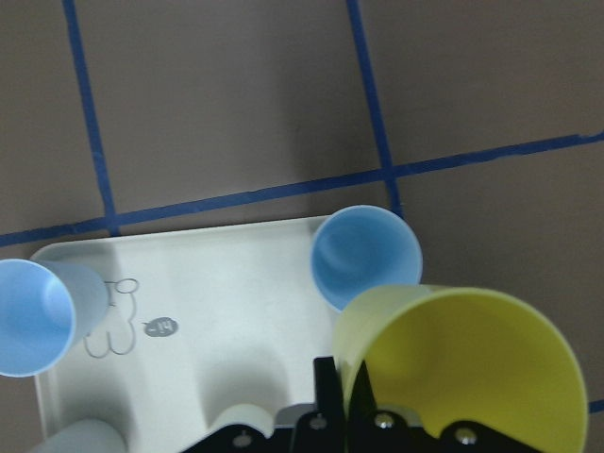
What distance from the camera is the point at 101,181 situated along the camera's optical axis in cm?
35.3

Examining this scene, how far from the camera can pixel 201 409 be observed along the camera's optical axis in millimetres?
358

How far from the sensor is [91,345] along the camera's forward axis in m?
0.352

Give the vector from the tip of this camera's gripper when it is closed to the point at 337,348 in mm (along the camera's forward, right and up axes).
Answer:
(14, 1, 10)

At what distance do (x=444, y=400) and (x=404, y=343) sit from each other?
0.100 feet

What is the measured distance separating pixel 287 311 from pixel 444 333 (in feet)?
0.584

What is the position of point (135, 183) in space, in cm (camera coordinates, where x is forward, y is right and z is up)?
(35.4, -13.7, 3.6)

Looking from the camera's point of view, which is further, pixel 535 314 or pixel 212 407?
pixel 212 407

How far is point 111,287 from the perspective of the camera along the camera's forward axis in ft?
1.153

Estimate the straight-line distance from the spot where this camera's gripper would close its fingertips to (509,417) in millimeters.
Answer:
65

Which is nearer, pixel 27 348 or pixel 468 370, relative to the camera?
pixel 468 370

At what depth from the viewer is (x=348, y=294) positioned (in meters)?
0.347

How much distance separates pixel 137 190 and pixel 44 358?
139 mm

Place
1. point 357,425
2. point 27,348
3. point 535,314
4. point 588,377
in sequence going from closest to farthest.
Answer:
1. point 357,425
2. point 535,314
3. point 27,348
4. point 588,377

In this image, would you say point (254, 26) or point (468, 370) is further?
point (254, 26)

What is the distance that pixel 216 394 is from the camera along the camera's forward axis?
358 millimetres

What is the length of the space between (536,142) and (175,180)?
302 mm

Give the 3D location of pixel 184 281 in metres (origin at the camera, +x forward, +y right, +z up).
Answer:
(0.354, -0.097, -0.043)

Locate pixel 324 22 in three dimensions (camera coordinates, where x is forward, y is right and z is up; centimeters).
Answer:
(35.7, 1.6, 16.8)

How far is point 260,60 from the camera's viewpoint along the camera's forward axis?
0.356m

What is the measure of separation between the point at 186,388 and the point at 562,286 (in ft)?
1.072

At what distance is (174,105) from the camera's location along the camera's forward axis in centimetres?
35.4

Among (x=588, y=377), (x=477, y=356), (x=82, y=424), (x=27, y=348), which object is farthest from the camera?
(x=588, y=377)

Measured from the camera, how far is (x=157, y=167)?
354 millimetres

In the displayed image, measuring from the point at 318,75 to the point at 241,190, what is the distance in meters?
0.113

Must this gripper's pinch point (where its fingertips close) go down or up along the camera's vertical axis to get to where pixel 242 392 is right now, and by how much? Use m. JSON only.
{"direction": "down", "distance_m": 0.077}

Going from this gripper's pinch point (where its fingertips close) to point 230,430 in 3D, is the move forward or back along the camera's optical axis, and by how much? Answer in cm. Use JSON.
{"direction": "back", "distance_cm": 5.3}
